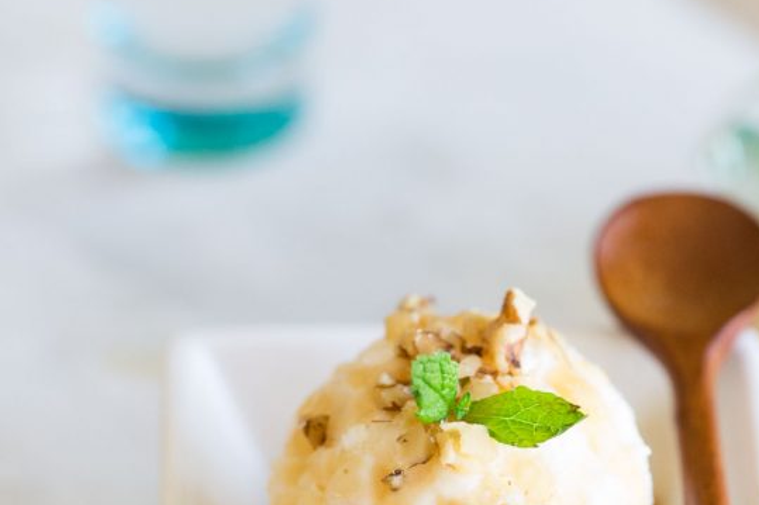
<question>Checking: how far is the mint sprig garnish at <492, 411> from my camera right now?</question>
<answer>Depth: 0.408 m.</answer>
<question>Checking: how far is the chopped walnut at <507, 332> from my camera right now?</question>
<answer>Depth: 0.422 m.</answer>
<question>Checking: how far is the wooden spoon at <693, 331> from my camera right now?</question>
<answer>Depth: 0.474 m.</answer>
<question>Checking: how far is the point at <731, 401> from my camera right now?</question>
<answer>Depth: 0.459 m.</answer>
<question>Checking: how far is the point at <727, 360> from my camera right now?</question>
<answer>Depth: 0.467 m.</answer>
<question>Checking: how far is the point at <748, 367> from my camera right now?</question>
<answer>Depth: 0.463 m.</answer>
